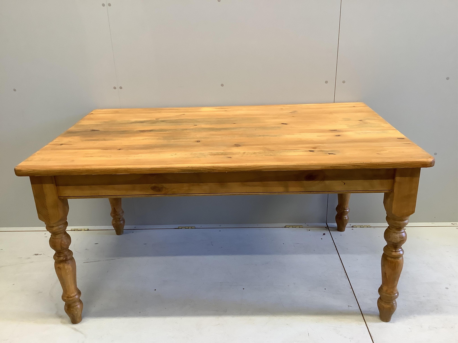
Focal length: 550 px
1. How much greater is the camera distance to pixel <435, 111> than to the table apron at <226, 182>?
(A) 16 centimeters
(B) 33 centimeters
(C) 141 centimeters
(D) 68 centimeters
D
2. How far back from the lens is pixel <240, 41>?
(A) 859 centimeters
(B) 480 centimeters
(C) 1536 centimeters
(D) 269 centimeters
D
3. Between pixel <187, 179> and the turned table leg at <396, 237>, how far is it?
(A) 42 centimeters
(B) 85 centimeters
B
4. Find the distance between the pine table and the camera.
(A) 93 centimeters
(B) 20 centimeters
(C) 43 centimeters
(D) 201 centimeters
D
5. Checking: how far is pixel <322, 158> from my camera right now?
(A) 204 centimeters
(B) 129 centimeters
A
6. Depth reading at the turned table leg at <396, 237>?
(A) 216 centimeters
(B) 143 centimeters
A
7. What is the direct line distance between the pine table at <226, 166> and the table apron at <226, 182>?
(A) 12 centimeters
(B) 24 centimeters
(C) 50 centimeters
A
